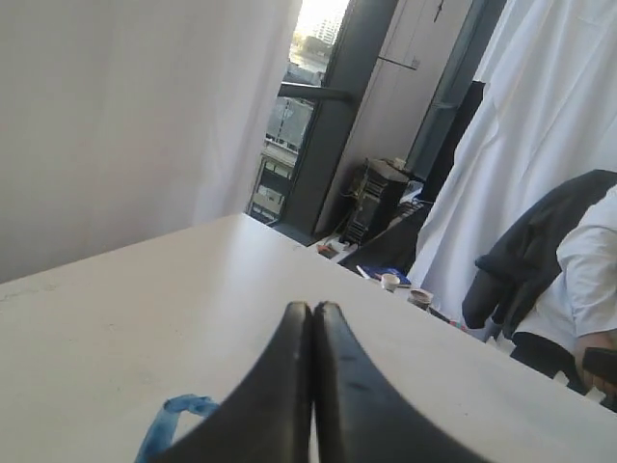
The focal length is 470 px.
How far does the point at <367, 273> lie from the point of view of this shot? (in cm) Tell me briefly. The point at <367, 273> is at a depth of 218.2 cm.
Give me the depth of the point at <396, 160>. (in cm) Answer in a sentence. The distance between the lens and the point at <396, 160> is 289.5 cm.
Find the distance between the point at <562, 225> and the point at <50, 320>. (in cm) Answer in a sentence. The direct distance between the point at <562, 225> and the point at <50, 320> works out to 118.1 cm.
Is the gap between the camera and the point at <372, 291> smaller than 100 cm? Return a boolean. true
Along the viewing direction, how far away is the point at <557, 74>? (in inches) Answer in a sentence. From the lens, the point at <557, 74> is about 73.5 in away.
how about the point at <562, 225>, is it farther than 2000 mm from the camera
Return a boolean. false
